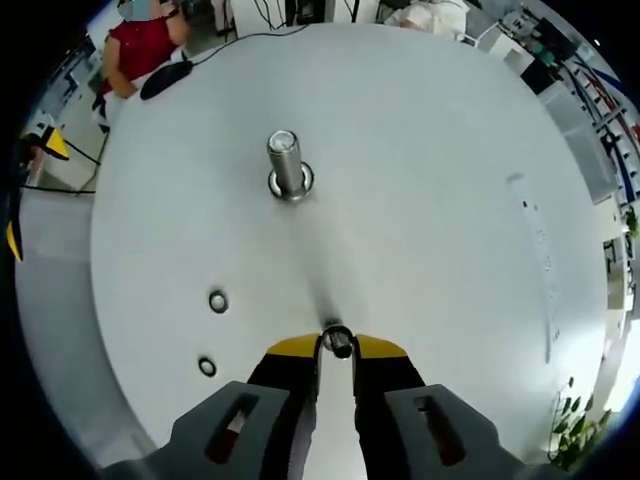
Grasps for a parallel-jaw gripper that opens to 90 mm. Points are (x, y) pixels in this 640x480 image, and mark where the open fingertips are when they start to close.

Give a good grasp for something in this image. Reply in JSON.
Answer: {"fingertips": [[259, 173], [316, 160]]}

